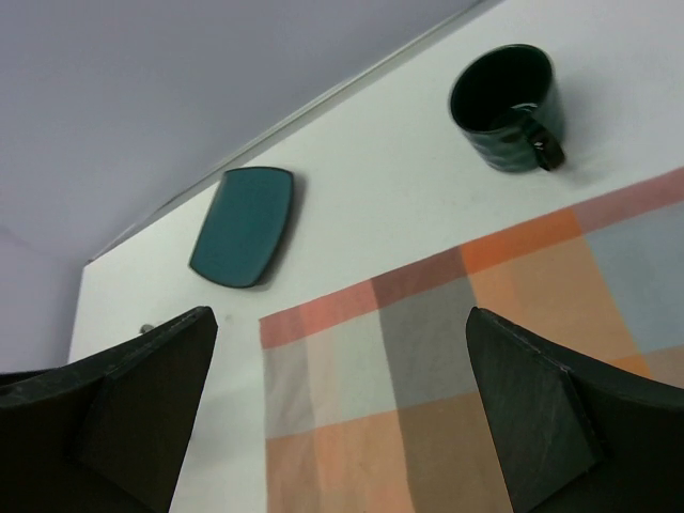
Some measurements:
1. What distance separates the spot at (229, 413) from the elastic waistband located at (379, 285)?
I don't see the elastic waistband anywhere in the frame.
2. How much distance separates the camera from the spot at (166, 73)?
The range from the camera to the spot at (166, 73) is 581 millimeters.
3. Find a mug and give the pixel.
(503, 103)
